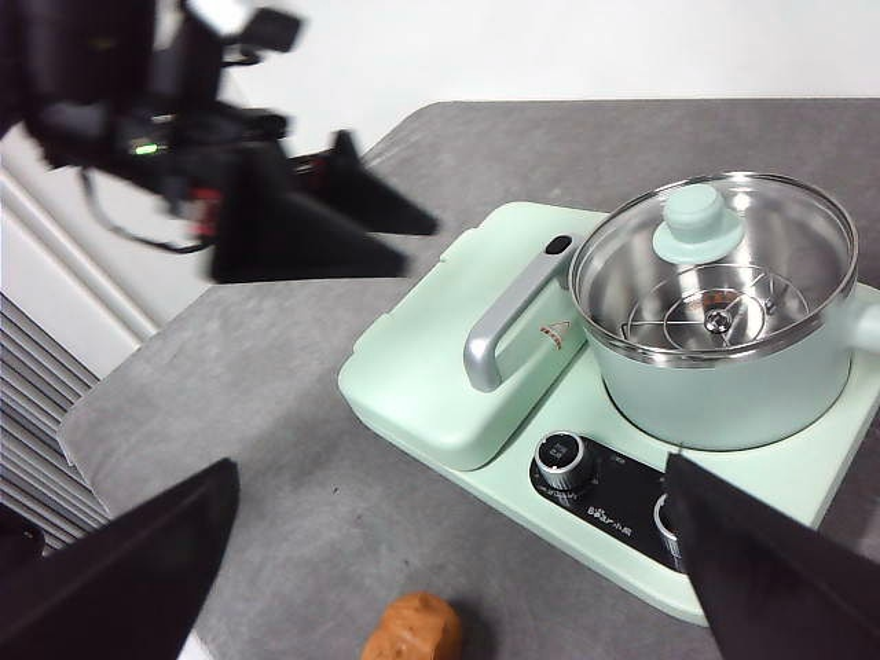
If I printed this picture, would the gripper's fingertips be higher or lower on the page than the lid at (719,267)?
lower

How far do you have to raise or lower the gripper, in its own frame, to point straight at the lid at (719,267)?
23 millimetres down

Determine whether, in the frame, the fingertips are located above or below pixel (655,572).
above

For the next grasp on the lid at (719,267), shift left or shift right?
right

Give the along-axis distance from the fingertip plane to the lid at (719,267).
235 millimetres

